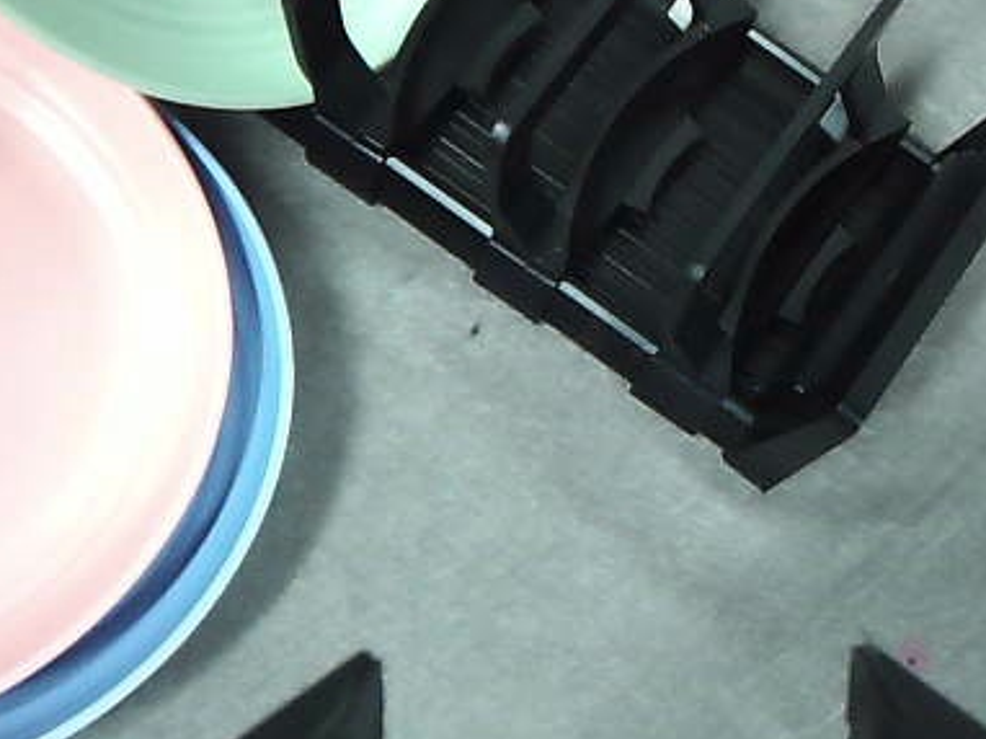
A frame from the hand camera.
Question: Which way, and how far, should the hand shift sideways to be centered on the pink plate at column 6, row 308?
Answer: Best guess: 16.3cm to the left.

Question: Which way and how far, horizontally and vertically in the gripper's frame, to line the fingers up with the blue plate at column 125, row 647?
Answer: Shift 11.9cm to the left and 8.4cm down.

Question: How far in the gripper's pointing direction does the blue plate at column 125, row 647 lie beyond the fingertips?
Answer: 14.0cm ahead.

